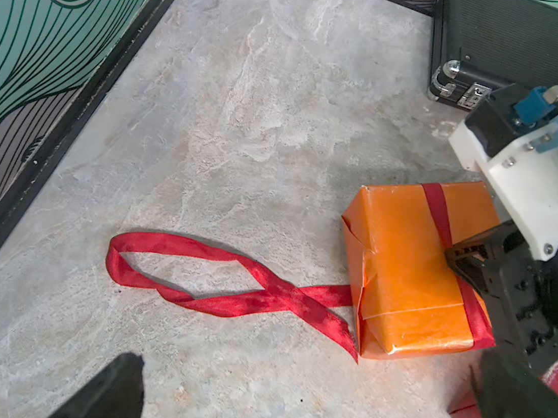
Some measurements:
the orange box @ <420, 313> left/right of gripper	right
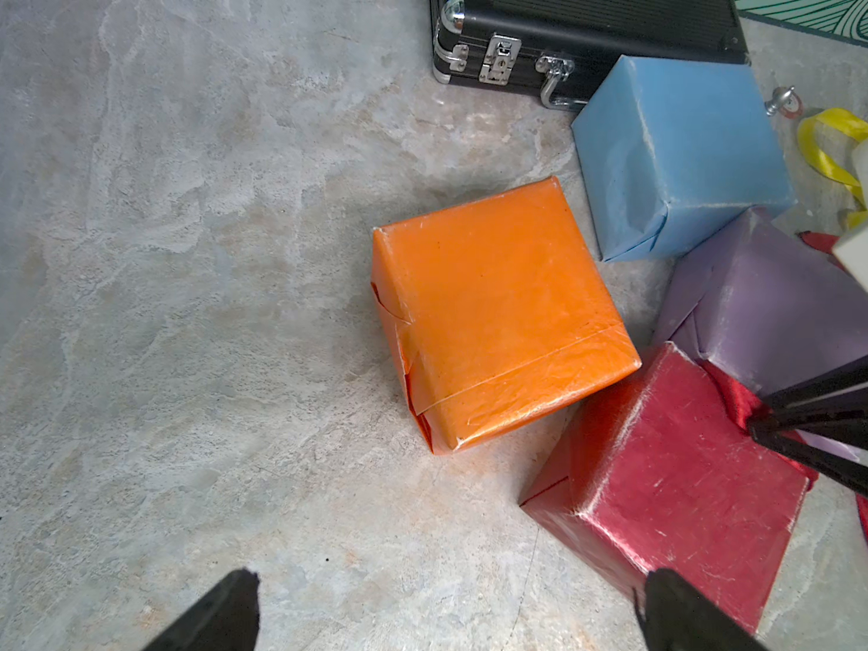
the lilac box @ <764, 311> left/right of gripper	right
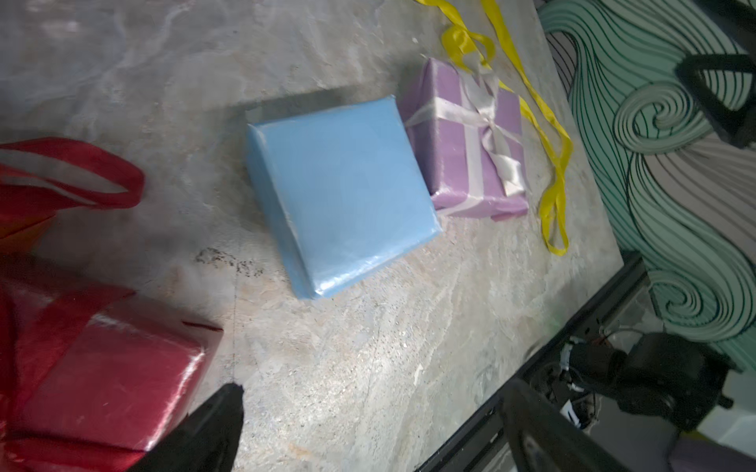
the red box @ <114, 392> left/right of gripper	left
